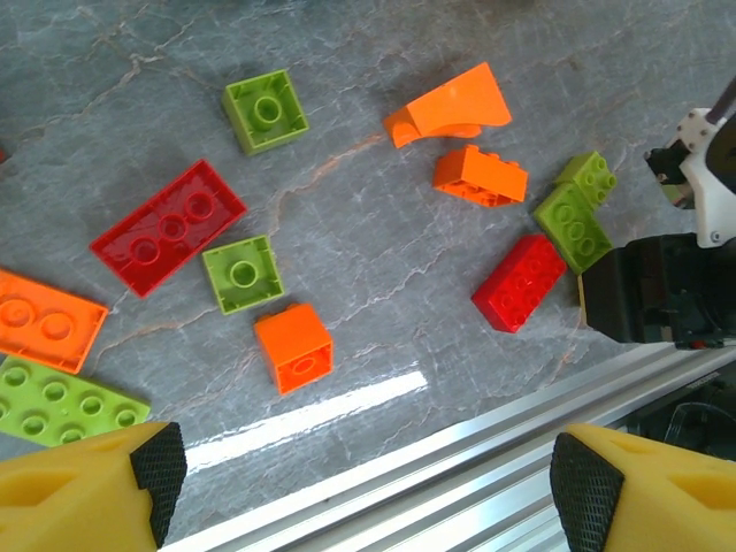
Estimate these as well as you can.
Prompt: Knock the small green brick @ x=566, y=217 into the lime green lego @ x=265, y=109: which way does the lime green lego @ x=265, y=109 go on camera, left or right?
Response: left

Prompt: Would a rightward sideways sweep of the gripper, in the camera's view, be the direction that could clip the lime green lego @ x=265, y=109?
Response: no

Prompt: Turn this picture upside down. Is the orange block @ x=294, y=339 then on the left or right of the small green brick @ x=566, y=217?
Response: right

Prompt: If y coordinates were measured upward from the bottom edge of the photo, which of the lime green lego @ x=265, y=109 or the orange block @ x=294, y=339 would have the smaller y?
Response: the orange block

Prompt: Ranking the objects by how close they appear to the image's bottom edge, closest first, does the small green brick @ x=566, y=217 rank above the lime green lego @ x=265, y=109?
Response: yes

